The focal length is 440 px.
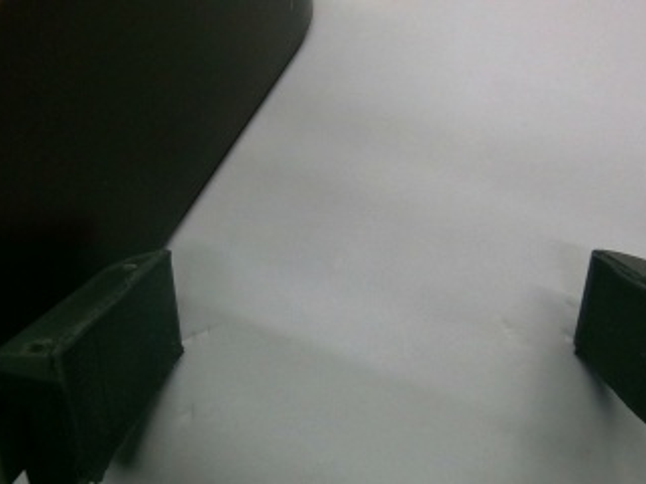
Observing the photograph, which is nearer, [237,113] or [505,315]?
[505,315]

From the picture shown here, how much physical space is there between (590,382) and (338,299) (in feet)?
0.24

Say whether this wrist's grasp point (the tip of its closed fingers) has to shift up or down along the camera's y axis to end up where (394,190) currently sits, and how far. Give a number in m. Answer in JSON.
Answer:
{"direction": "up", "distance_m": 0.024}

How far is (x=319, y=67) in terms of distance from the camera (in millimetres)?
176

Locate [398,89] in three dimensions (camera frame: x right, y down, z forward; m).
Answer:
(0.029, -0.059, 0.168)

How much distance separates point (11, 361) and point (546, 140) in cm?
16.1

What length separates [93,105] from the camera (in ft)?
0.35

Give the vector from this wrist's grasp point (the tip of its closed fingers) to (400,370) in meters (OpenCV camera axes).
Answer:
(0.008, 0.029, 0.010)

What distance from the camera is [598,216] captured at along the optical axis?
0.452 ft

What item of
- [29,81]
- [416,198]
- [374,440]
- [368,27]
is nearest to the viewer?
[29,81]

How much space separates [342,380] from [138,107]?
0.301ft

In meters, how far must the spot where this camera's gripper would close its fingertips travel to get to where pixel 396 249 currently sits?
0.03

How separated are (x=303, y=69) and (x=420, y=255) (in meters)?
0.09

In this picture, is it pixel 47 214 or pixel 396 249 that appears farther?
pixel 396 249

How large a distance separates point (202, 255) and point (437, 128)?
0.307 ft

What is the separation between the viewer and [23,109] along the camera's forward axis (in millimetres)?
92

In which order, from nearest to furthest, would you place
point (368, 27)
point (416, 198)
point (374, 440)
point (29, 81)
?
point (29, 81)
point (374, 440)
point (416, 198)
point (368, 27)

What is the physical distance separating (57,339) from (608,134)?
0.17m

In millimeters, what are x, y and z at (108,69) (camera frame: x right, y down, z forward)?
(-51, -41, 106)

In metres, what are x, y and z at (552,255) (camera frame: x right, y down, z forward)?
(0.071, 0.004, 0.133)

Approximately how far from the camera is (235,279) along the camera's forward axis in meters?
0.14

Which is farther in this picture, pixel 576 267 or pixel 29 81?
pixel 576 267

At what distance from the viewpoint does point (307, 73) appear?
0.575 feet

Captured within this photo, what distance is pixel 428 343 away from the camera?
124mm

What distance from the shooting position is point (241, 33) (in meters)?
0.15

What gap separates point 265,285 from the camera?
136 mm

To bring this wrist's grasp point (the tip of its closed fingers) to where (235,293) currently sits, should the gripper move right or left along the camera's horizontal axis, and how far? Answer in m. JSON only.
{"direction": "left", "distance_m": 0.040}
